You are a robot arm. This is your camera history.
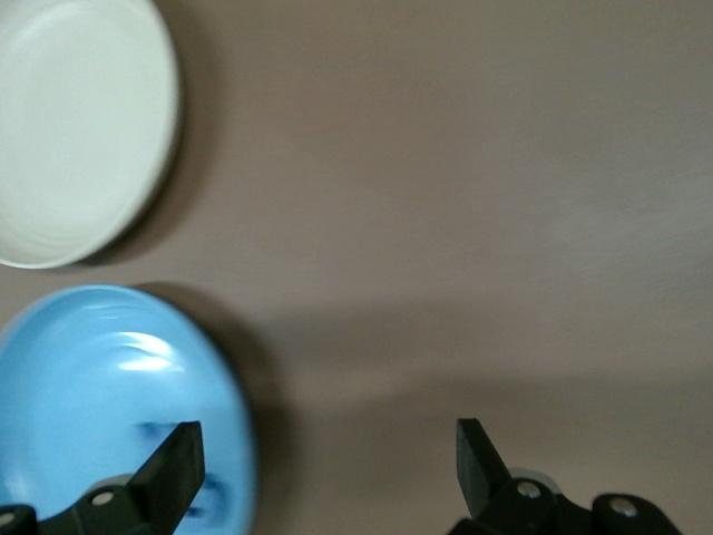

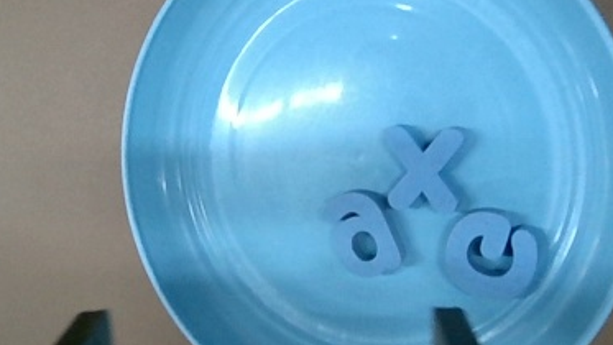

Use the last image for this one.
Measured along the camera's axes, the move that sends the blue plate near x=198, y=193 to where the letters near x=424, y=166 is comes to 9.2 cm to the right, 1.6 cm up and 4.2 cm back.
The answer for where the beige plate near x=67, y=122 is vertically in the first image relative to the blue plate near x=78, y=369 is up.
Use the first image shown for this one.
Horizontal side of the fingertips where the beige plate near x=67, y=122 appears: left
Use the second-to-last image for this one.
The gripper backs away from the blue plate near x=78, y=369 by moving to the right.
